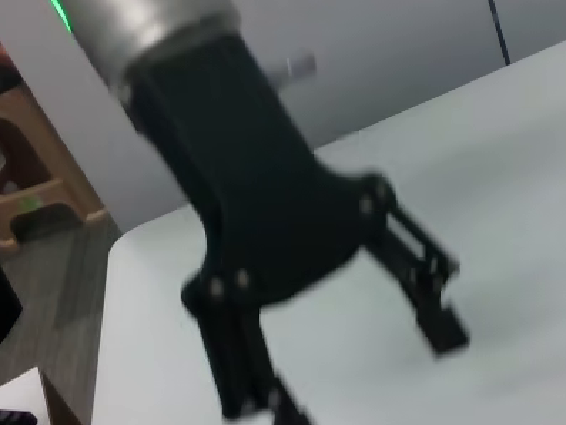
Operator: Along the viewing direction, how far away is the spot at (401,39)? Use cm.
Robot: about 75.1 cm
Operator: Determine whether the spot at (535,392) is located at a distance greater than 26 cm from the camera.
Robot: yes
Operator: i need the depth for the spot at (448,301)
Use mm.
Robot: about 507 mm
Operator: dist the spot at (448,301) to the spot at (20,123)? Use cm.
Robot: about 216.5 cm
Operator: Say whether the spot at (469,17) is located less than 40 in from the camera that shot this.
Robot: yes
